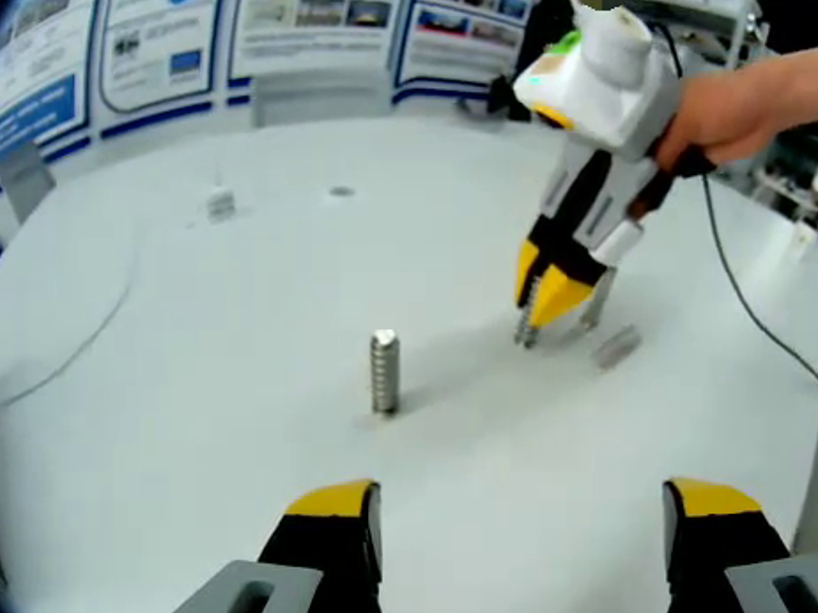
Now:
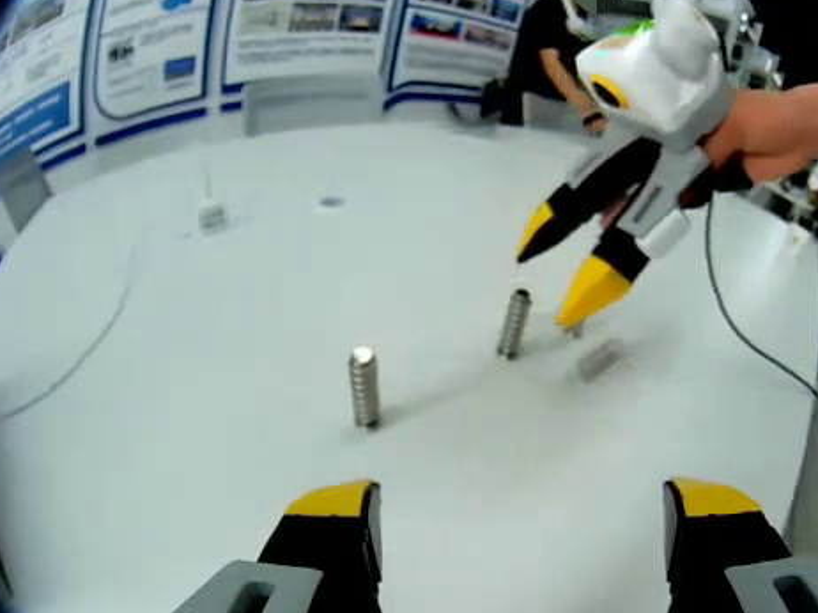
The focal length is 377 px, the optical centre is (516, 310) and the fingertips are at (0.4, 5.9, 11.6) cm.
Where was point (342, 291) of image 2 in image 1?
[355, 278]
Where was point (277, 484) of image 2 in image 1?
[288, 474]
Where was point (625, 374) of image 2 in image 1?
[639, 364]
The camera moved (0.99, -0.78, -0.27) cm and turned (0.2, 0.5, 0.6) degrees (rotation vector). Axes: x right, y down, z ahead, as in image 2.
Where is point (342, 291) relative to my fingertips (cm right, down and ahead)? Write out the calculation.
In image 1: (355, 278)
Lens distortion: small
Corrected for the turn = (355, 278) rotated by (-0.2, -0.5, -0.6) degrees = (351, 281)
Disparity in y = 281 - 291 = -10 px
Pixels from centre = 281 - 310 = -29 px
Depth = (focal length * move down - pixels from centre * move ahead) / disparity = (377 * (-0.78) - (-29) * (-0.27)) / (-10) = (-294.06 - 7.83) / (-10) = -301.89 / (-10) = 30.2 cm
Right of the camera ~ -15.1 cm
Down from the camera ~ -1.6 cm
Offset = (right, down, depth) - fingertips = (-15.1, -1.6, 30.2) - (0.4, 5.9, 11.6) = (-15.5, -7.5, 18.6) cm
Is that point where the fingertips would close? no
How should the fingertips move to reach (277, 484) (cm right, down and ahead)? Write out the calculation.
In image 1: (288, 474)
Lens distortion: too large to triangulate
Estimated depth ~ 15.9 cm
Right of the camera ~ -13.1 cm
Down from the camera ~ 9.5 cm
Offset = (right, down, depth) - fingertips = (-13.1, 9.5, 15.9) - (0.4, 5.9, 11.6) = (-13.5, 3.6, 4.3) cm
Is that point where the fingertips would close? no
